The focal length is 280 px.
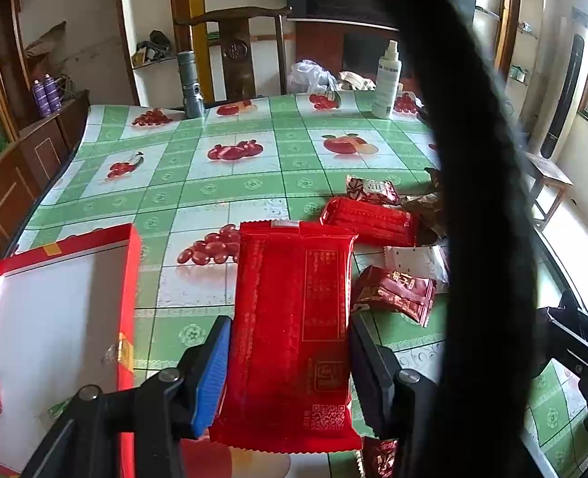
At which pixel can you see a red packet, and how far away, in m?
[295,317], 0.111 m

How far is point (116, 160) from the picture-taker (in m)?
0.422

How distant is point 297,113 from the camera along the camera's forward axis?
1.742 ft

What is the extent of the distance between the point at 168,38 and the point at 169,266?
4.738ft

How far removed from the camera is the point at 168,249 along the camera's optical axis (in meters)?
0.275

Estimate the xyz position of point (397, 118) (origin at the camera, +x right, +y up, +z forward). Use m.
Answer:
(0.223, 0.260, 0.538)

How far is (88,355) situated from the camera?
0.181 metres

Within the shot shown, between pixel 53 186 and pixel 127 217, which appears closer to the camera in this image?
pixel 127 217

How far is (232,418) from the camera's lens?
92 mm

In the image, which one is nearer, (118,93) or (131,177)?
(131,177)

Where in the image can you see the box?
(128, 298)

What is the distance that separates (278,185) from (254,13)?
92.2cm

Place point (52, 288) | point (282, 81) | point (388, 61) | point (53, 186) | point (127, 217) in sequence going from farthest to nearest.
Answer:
point (282, 81) → point (388, 61) → point (53, 186) → point (127, 217) → point (52, 288)

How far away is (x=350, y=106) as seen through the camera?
0.565 m

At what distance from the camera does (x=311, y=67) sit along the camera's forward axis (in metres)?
1.284

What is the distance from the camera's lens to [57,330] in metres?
0.192

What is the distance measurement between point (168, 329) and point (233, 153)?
292 millimetres

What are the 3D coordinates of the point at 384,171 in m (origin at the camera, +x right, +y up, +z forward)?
(0.130, 0.097, 0.383)

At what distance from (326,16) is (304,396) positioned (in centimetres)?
159.9
